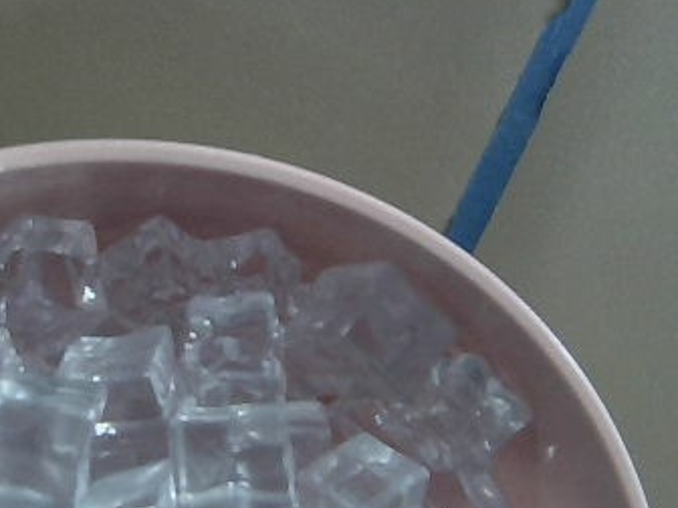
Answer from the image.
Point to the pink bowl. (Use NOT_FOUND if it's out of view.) (600,452)
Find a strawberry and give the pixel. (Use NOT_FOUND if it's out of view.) NOT_FOUND
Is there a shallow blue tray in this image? nope
